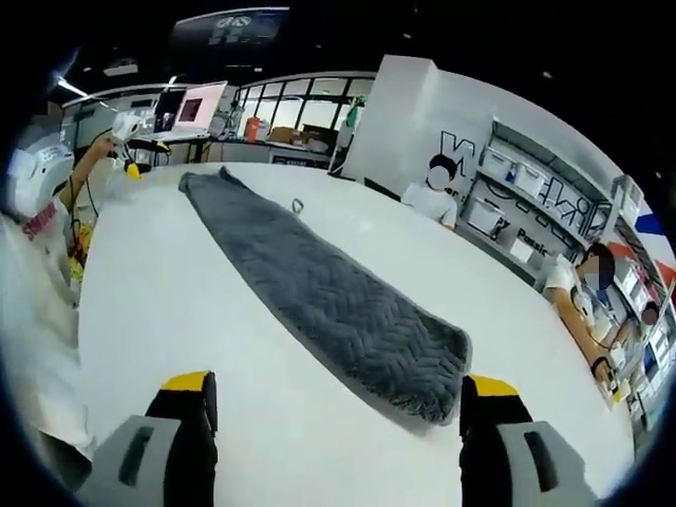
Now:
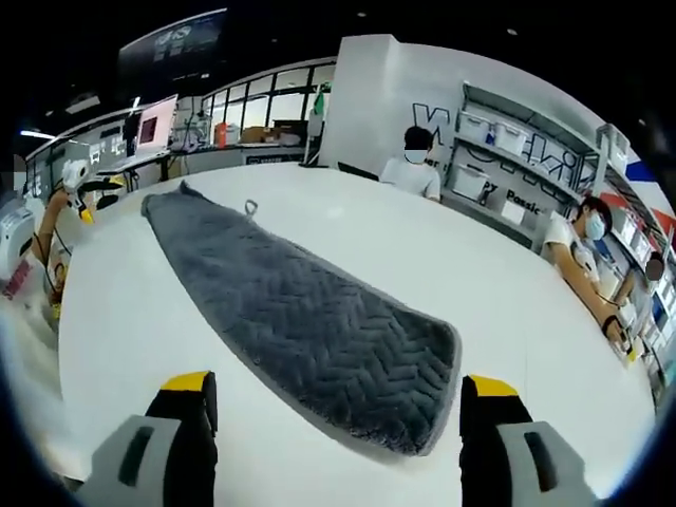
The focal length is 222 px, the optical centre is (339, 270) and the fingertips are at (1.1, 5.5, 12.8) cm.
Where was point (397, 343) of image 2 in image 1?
[423, 340]
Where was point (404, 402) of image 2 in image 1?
[432, 381]
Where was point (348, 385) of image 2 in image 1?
[390, 363]
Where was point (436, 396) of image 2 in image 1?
[455, 381]
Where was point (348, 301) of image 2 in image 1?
[384, 301]
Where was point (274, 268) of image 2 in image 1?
[321, 264]
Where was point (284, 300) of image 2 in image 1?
[332, 291]
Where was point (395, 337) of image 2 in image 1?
[421, 335]
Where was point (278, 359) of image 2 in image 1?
[331, 337]
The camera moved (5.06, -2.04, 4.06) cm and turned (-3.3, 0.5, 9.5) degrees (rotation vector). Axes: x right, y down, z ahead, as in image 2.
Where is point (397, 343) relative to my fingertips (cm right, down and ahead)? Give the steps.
In image 1: (423, 340)
Lens distortion: too large to triangulate
Estimated depth: about 20.4 cm
Right of the camera: about 5.7 cm
Down from the camera: about 7.1 cm
Offset = (right, down, depth) - fingertips = (5.7, 7.1, 20.4) - (1.1, 5.5, 12.8) = (4.6, 1.6, 7.6) cm
Between the fingers? no
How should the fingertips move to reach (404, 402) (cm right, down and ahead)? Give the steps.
In image 1: (432, 381)
Lens distortion: too large to triangulate
Estimated depth: about 13.7 cm
Right of the camera: about 4.7 cm
Down from the camera: about 9.7 cm
Offset = (right, down, depth) - fingertips = (4.7, 9.7, 13.7) - (1.1, 5.5, 12.8) = (3.6, 4.2, 0.9) cm
Between the fingers? no
